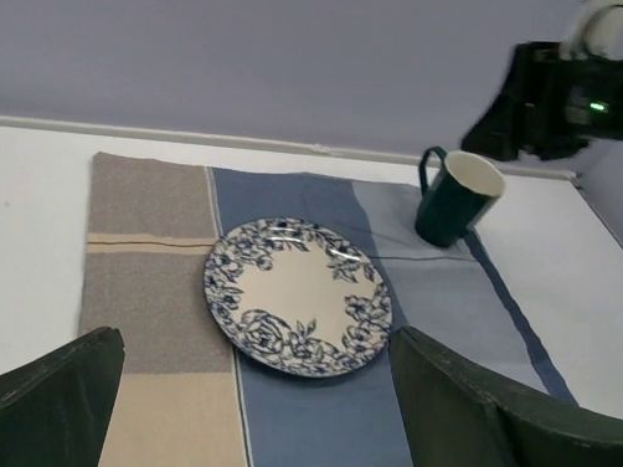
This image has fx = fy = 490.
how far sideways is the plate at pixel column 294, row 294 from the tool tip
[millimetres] 28 mm to the right
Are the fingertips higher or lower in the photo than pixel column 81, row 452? Higher
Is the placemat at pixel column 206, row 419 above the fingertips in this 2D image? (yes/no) No
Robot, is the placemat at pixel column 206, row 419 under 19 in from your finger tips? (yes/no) Yes
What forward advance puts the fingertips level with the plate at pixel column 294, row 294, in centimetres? 24.7 cm
